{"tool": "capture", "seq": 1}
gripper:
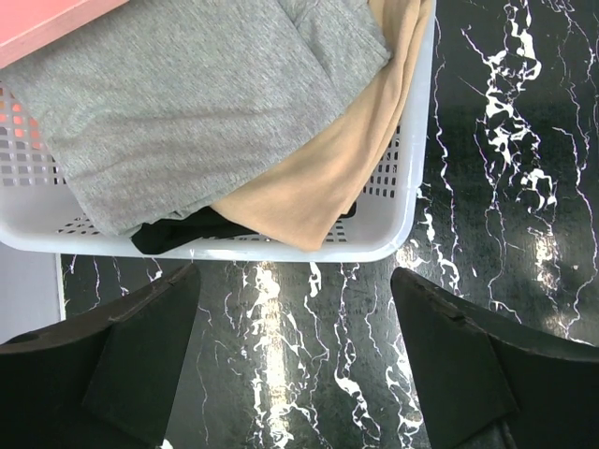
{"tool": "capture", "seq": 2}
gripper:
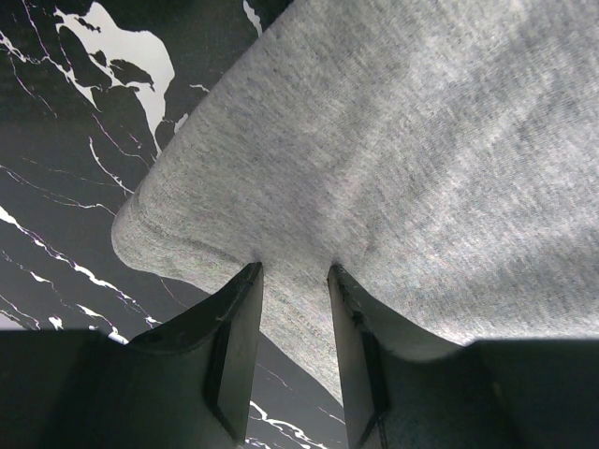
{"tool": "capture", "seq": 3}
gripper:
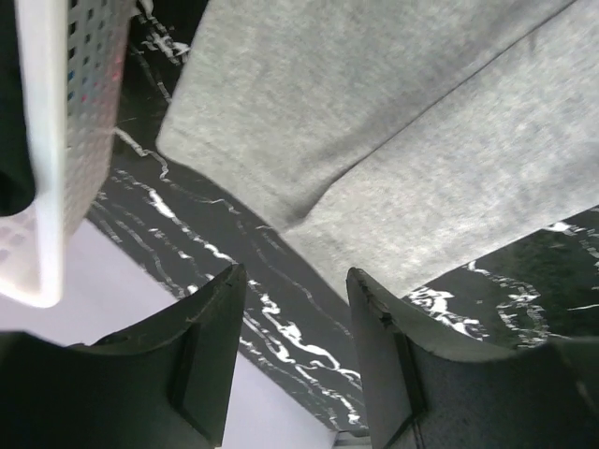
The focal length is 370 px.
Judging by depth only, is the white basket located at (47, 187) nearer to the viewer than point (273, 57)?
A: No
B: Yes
B
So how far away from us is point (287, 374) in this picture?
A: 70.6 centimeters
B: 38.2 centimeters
B
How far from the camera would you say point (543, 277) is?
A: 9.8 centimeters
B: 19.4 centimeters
B
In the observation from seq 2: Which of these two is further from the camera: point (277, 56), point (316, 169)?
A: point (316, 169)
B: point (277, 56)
A
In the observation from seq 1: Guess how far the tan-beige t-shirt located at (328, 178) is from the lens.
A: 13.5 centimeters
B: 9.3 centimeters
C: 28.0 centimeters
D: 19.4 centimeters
C
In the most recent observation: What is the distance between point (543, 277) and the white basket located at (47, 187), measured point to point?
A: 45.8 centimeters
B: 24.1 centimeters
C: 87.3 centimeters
B
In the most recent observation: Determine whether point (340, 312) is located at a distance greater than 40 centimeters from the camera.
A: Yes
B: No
B
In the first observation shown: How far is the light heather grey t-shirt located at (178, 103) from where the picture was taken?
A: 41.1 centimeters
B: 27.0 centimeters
B
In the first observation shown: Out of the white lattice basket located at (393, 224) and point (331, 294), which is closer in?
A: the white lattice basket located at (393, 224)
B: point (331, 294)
A
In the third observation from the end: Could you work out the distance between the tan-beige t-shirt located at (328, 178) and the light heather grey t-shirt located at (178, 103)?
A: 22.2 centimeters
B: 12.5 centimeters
B
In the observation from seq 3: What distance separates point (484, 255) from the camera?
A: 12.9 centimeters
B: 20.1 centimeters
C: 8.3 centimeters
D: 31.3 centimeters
B
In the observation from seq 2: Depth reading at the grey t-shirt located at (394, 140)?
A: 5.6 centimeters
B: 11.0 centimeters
B
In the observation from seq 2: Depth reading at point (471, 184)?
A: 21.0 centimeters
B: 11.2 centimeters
B
